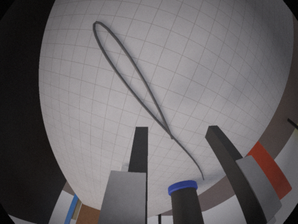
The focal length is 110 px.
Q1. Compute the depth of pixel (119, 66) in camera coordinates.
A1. Around 4.9 in

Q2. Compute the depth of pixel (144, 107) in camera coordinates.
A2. Around 5.7 in

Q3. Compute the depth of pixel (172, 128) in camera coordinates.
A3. Around 6.4 in

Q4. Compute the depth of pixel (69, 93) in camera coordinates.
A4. Around 5.5 in

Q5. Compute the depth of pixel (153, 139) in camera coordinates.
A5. Around 6.9 in

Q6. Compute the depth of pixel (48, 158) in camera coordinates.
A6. Around 16.5 in

